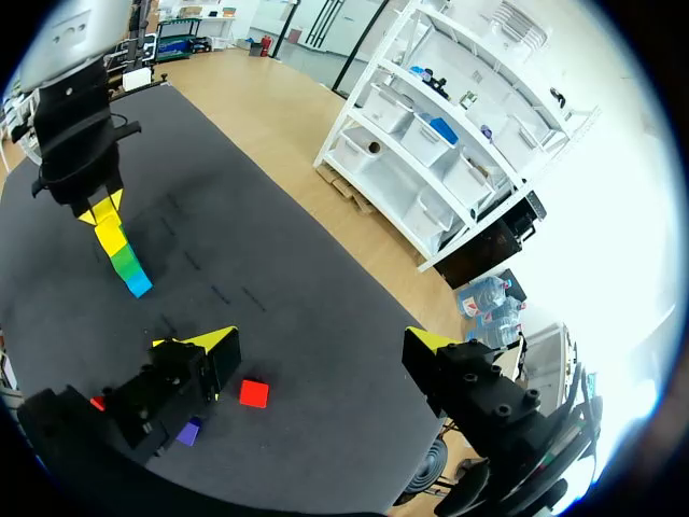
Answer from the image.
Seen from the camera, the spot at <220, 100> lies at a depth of 1.65 metres.
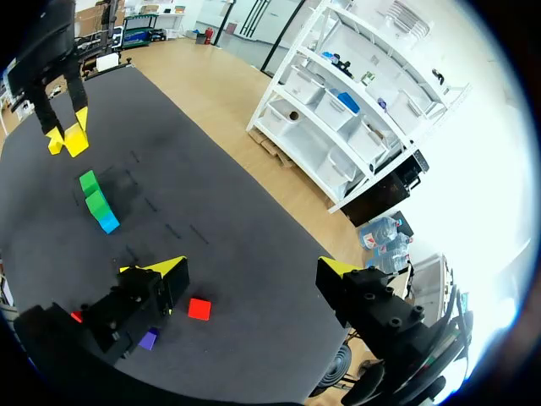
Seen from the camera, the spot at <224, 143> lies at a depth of 1.43 metres.
